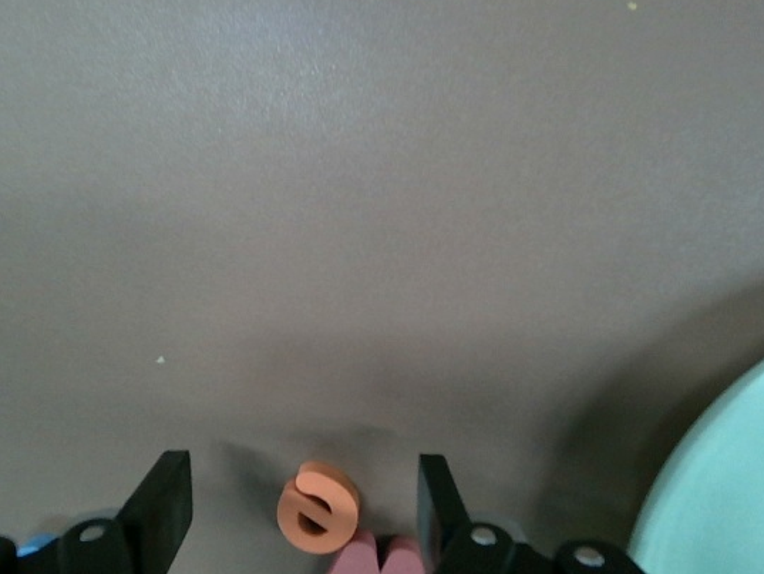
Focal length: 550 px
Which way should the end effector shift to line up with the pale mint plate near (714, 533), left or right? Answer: Right.
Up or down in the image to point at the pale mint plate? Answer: Down.
